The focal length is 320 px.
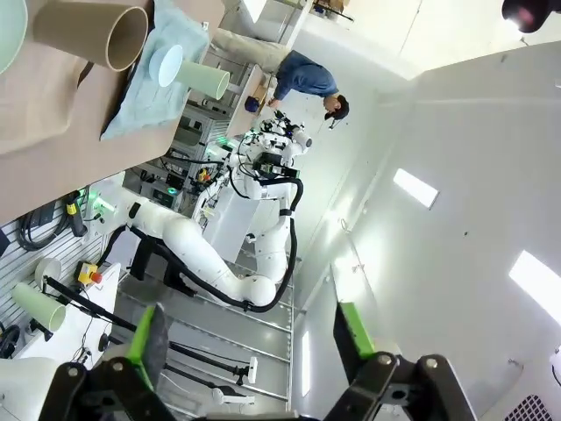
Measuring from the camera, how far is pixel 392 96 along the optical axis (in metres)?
4.09

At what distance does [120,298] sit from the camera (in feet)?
11.15

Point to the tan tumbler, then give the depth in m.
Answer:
(92, 33), 0.280 m

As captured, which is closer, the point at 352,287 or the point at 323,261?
the point at 352,287

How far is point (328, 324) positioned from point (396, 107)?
2876 millimetres

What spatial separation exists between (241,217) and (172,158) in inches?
31.03

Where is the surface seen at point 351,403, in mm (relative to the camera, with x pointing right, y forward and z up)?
(20, 77, -53)

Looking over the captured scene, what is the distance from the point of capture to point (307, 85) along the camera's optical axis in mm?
2277

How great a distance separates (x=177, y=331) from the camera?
3.55 metres

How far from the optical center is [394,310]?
2333 millimetres

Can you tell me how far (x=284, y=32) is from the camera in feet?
10.46

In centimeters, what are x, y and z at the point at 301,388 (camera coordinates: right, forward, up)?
(25.6, 328.0, -197.6)

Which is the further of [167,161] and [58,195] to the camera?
[167,161]

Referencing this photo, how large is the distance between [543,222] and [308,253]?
412.1 cm

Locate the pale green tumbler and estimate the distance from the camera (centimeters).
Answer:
[203,79], 80.3 centimeters

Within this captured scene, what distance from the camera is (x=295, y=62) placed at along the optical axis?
2229mm

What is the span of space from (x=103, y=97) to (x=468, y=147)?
8.032ft

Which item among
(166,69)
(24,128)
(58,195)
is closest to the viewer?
(24,128)

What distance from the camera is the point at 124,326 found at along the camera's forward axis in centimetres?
72.4
